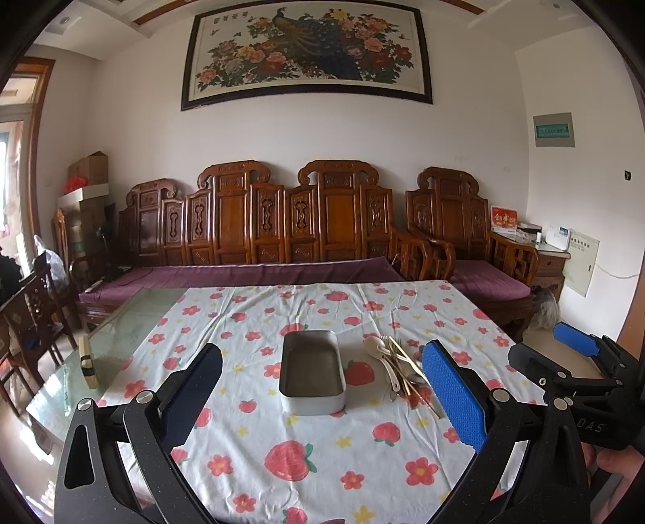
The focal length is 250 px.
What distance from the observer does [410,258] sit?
1217mm

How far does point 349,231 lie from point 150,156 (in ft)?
5.356

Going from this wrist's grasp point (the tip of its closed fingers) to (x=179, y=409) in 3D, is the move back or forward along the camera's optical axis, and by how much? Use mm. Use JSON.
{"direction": "back", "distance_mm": 62}

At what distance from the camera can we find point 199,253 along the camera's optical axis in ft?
5.077

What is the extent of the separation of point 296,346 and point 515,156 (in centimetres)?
226.1

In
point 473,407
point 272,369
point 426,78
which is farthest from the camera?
point 426,78

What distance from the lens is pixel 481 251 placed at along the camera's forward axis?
5.175 feet

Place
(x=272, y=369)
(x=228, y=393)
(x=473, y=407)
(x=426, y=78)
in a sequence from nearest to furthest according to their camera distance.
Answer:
(x=473, y=407) → (x=228, y=393) → (x=272, y=369) → (x=426, y=78)

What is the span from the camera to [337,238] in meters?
1.564

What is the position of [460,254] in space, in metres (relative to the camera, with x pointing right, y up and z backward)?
(0.991, 0.145, -1.581)

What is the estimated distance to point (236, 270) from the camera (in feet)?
4.657

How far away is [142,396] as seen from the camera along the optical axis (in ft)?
0.203

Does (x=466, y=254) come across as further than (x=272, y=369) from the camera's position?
Yes

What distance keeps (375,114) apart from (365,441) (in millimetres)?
1751

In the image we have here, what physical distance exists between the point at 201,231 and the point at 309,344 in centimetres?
131.5

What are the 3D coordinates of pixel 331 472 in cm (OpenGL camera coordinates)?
(1.5, -30.6, -29.2)

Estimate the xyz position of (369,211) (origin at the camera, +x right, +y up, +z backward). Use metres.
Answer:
(0.309, 0.406, -1.545)

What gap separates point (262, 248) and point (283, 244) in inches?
5.55

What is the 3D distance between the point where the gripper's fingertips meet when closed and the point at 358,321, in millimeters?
606

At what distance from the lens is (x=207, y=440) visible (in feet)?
1.085

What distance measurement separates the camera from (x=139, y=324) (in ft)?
2.162

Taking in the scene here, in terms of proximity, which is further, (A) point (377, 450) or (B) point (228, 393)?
(B) point (228, 393)

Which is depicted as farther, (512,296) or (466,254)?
(466,254)

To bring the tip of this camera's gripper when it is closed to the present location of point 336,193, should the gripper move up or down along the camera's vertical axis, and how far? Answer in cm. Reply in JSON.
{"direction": "up", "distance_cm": 55.0}

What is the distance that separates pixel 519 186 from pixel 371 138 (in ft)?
4.539

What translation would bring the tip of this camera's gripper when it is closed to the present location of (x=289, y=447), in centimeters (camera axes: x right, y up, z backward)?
(-5.4, -25.4, -20.8)

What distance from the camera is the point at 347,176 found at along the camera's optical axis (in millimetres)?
1505
